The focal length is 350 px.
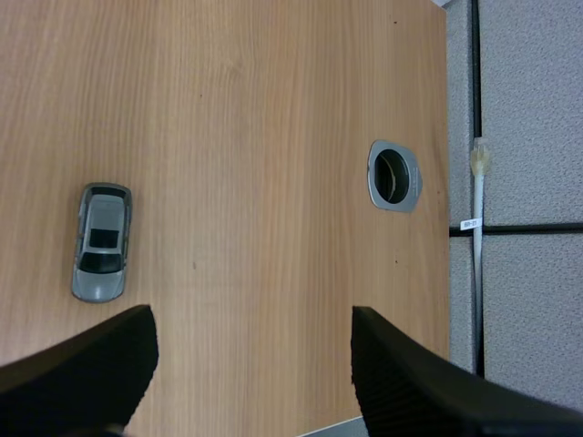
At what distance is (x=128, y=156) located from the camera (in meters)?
0.22

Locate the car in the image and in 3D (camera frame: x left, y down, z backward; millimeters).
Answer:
[101,241], at (105, 11, -192)

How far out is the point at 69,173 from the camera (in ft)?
0.67

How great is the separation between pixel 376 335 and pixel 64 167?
0.20 meters

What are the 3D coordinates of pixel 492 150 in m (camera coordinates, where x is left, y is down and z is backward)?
(-0.229, -0.083, -0.405)

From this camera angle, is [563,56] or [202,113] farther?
[563,56]

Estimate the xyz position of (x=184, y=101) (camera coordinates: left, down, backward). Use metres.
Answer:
(0.076, -0.084, -0.246)

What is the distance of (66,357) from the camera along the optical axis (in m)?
0.07

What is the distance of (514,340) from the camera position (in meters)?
0.39

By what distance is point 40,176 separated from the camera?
19.6 cm

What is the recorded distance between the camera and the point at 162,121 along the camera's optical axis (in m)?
0.24

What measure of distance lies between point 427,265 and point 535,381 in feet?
0.54

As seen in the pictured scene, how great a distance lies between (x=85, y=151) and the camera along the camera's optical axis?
209 mm

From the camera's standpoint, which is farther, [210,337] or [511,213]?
[511,213]

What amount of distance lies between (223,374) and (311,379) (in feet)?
0.27

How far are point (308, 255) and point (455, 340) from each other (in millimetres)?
245

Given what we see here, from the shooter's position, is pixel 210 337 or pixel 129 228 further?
pixel 210 337

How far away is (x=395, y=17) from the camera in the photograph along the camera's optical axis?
15.20 inches
